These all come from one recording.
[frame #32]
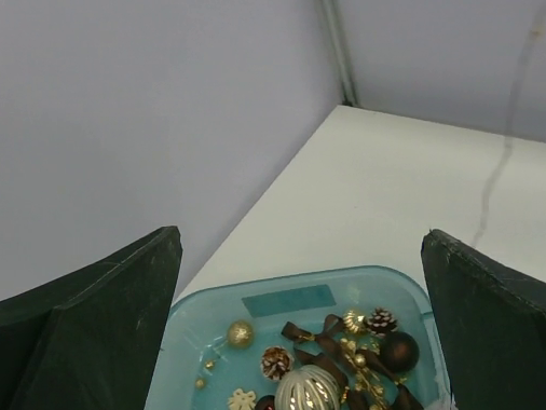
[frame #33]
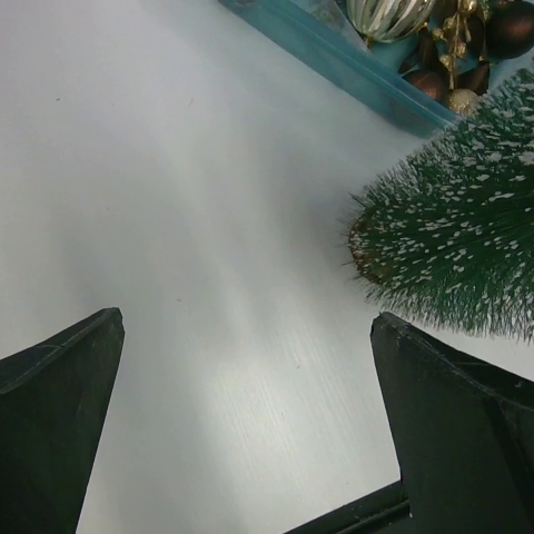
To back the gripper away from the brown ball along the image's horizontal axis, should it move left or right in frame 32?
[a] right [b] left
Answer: b
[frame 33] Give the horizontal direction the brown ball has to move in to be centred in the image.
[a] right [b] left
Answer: b
